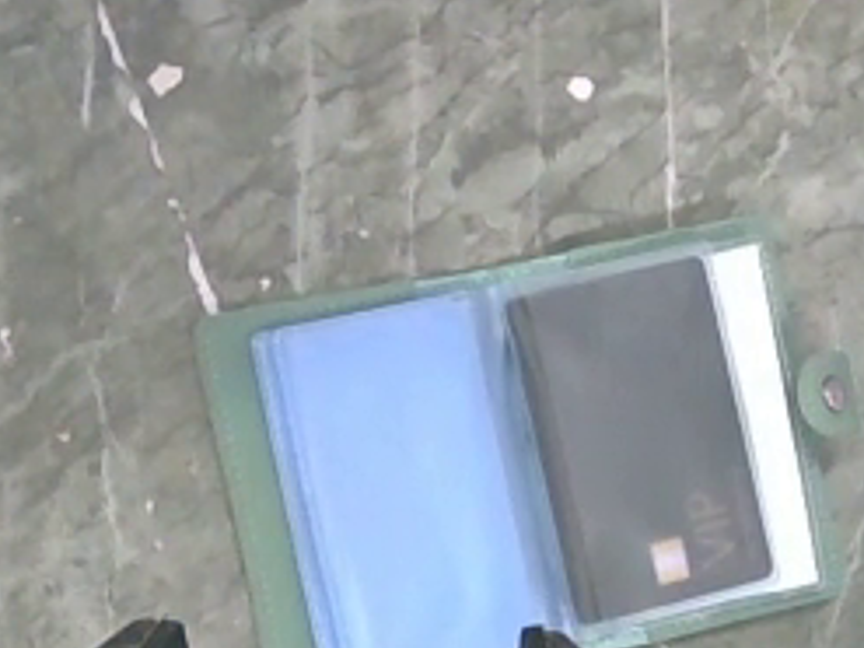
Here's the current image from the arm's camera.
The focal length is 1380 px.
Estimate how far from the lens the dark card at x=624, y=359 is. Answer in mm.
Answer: 349 millimetres
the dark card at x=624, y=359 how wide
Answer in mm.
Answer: 52 millimetres
